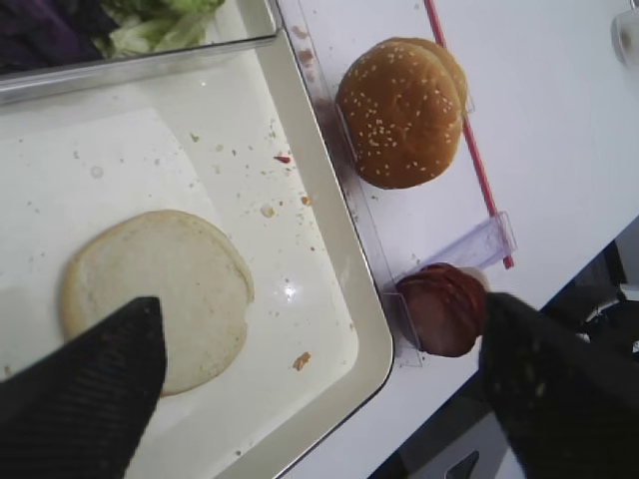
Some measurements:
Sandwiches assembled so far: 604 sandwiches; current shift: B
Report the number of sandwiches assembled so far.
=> So far, 604 sandwiches have been assembled.
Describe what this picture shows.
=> A pale tray holds a flat, round piece of bread and some crumbs, with shredded purple and green leaves in a container at the top left and a sesame bun and dark red slices in clear holders on the right.
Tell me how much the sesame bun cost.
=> I can't tell what the bun cost from a photo.
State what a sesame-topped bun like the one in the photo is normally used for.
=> It is normally used to hold the fillings of a burger or sandwich.
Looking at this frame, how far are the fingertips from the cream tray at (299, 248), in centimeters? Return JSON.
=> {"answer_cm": 19.0}
